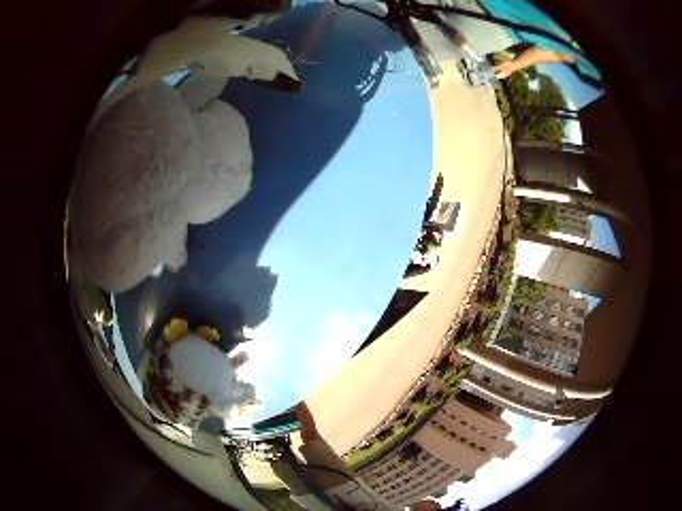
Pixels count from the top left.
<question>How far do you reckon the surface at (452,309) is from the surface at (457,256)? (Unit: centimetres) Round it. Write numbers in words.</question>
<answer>one hundred fifty-six centimetres</answer>
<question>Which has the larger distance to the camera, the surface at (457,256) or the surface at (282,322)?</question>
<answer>the surface at (457,256)</answer>
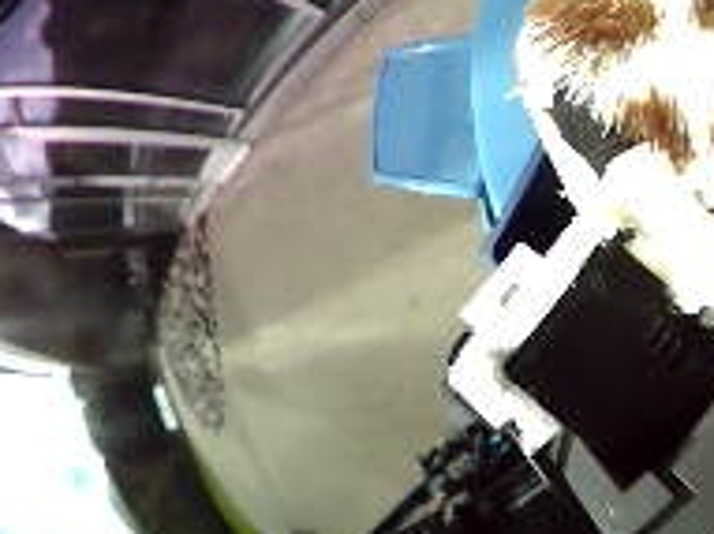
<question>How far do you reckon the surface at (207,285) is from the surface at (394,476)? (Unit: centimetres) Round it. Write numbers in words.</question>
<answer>three hundred thirty-two centimetres</answer>
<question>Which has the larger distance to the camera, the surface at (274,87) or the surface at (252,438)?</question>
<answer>the surface at (252,438)</answer>
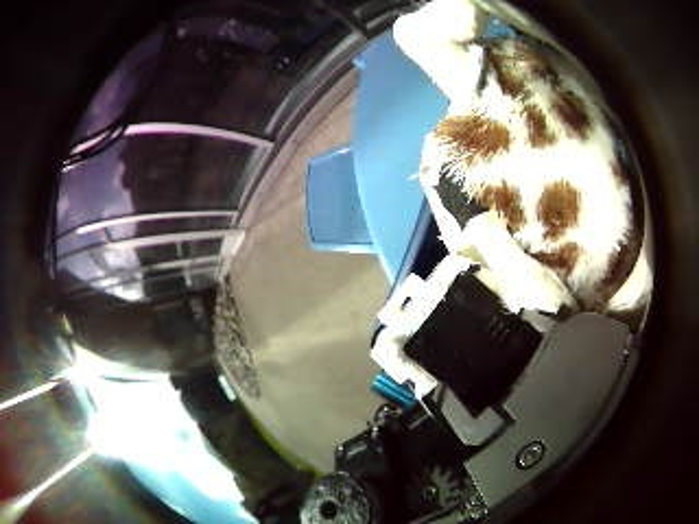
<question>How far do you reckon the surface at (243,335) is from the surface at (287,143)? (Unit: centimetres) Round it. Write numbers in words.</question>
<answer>four hundred twelve centimetres</answer>
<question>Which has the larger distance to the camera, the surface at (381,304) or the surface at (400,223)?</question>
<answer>the surface at (381,304)</answer>
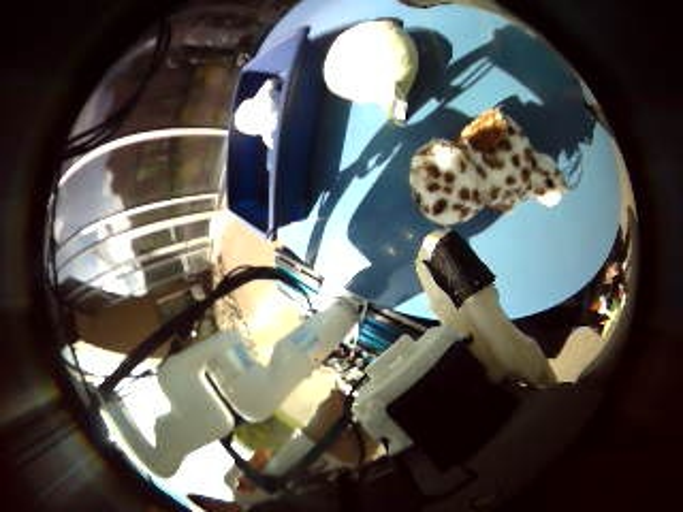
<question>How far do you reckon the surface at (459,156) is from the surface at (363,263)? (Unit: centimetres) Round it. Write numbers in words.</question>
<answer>twenty-two centimetres</answer>
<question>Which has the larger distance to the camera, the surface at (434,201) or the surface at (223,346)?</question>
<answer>the surface at (223,346)</answer>
